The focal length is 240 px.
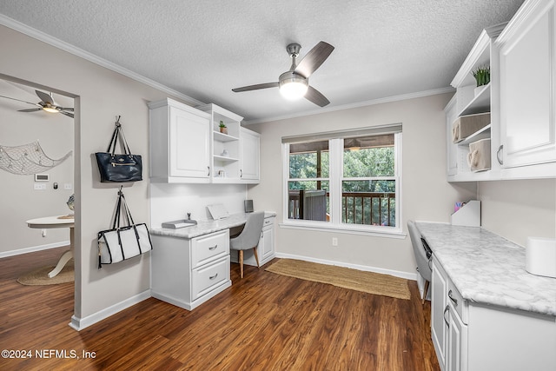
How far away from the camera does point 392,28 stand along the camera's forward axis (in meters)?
1.79

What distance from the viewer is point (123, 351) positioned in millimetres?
1822

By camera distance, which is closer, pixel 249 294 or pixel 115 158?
pixel 115 158

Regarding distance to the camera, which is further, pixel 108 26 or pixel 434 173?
pixel 434 173

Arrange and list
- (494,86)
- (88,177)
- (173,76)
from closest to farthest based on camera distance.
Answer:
(494,86), (88,177), (173,76)

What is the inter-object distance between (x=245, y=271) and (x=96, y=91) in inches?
111

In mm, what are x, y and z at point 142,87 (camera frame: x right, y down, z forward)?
(-1521, -1099, 2635)

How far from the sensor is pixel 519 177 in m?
1.24

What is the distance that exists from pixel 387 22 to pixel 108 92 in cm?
256

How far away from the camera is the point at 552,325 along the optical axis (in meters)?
0.95

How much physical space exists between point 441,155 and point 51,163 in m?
6.72

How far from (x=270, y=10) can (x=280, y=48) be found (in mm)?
439

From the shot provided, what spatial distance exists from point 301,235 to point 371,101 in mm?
2293

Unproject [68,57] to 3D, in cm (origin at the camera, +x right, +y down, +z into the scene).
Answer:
(-181, -110, 203)

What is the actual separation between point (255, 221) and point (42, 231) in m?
4.38

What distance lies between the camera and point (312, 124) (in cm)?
382

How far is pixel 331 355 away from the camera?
1.79m

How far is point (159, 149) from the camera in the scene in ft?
8.64

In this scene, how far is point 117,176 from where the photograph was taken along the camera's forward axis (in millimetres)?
2277

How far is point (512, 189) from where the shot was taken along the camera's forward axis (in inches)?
76.0

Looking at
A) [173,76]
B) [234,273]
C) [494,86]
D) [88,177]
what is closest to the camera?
[494,86]

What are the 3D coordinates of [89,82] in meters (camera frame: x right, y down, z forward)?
(-1.74, -0.95, 2.17)

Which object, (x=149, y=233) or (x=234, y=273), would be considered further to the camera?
(x=234, y=273)
